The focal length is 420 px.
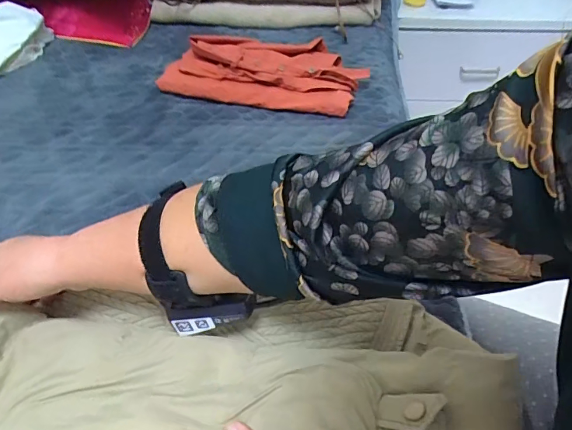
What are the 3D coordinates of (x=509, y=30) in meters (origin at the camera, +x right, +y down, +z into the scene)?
(0.565, -0.465, 1.070)

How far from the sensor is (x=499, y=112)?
180mm

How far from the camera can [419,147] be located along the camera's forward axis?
0.677ft

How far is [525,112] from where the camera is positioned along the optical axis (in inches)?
6.85

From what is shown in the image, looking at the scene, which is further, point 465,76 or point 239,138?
point 465,76

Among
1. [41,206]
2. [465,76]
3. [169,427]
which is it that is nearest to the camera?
[169,427]

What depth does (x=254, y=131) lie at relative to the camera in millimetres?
676

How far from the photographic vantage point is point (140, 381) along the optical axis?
1.080 ft

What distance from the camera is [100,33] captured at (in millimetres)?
878

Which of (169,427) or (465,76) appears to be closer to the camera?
(169,427)

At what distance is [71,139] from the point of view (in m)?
0.66

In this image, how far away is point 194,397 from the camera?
32.1cm

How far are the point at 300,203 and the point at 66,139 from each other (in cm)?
55.4

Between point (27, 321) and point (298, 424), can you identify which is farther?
point (27, 321)

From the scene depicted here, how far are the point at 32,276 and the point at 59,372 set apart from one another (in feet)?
0.27

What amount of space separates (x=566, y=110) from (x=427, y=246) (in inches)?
3.31

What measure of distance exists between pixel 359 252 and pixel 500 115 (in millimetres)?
98

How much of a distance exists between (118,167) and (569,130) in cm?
57.5

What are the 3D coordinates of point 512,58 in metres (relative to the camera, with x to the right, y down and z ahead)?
(0.596, -0.413, 1.117)

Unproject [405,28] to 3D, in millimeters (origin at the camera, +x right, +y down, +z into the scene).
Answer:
(309, -481, 1095)

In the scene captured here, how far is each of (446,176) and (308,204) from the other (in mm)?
75

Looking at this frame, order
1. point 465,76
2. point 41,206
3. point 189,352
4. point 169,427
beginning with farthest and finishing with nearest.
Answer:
point 465,76 → point 41,206 → point 189,352 → point 169,427

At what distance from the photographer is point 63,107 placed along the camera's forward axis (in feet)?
2.39
